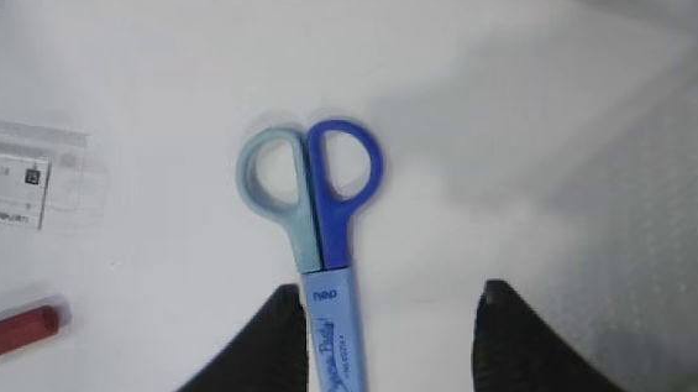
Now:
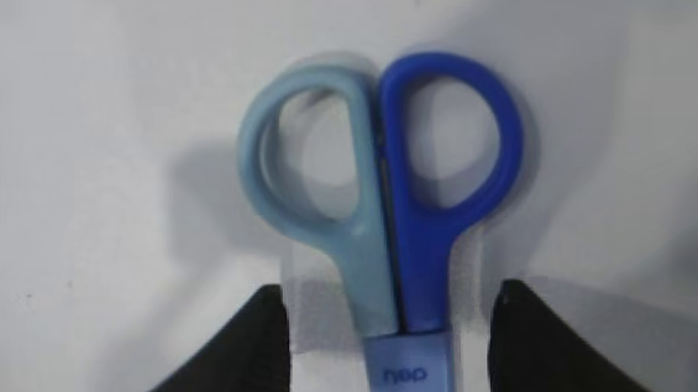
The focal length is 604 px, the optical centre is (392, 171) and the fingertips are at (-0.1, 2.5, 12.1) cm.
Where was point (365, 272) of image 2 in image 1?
[303, 236]
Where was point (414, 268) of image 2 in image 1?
[328, 232]
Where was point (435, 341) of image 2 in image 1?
[341, 274]
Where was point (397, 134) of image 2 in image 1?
[317, 162]
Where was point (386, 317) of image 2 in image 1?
[314, 261]
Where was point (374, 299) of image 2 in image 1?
[307, 251]
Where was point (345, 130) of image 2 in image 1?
[290, 161]
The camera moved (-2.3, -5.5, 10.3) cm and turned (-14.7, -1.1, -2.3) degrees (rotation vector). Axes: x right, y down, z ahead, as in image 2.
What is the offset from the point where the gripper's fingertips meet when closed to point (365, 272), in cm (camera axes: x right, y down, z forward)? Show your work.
In image 1: (303, 236)
Lens distortion: small
Without the rotation = (303, 236) rotated by (14.7, 1.1, 2.3) degrees = (315, 77)
Parallax in y = 77 - 272 = -195 px
Pixels from centre = 77 - 171 = -94 px
Depth = (focal length · move down - pixels from centre · move ahead) / parallax = (604 · (-5.5) - (-94) · 10.3) / (-195) = (-3322 - (-968.2)) / (-195) = -2353.8 / (-195) = 12.1 cm
Right of the camera = (x - centre x) · depth / focal length = (365 - 392) · 12.1 / 604 = -0.5 cm
Down from the camera = (y - centre y) · depth / focal length = (272 - 171) · 12.1 / 604 = 2.0 cm
From the fingertips = (right, down, depth) - fingertips = (-0.5, 2.0, 12.1) - (-0.1, 2.5, 12.1) = (-0.4, -0.5, 0.0) cm
Would the fingertips close on that exact spot? yes
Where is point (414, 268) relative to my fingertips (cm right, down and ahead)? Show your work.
In image 1: (328, 232)
Lens distortion: small
Without the rotation = (328, 232) rotated by (14.7, 1.1, 2.3) degrees = (340, 74)
Parallax in y = 74 - 268 = -194 px
Pixels from centre = 74 - 171 = -97 px
Depth = (focal length · move down - pixels from centre · move ahead) / parallax = (604 · (-5.5) - (-97) · 10.3) / (-194) = (-3322 - (-999.1)) / (-194) = -2322.9 / (-194) = 12.0 cm
Right of the camera = (x - centre x) · depth / focal length = (414 - 392) · 12.0 / 604 = 0.4 cm
Down from the camera = (y - centre y) · depth / focal length = (268 - 171) · 12.0 / 604 = 1.9 cm
From the fingertips = (right, down, depth) - fingertips = (0.4, 1.9, 12.0) - (-0.1, 2.5, 12.1) = (0.5, -0.6, -0.1) cm
Would the fingertips close on that exact spot? yes
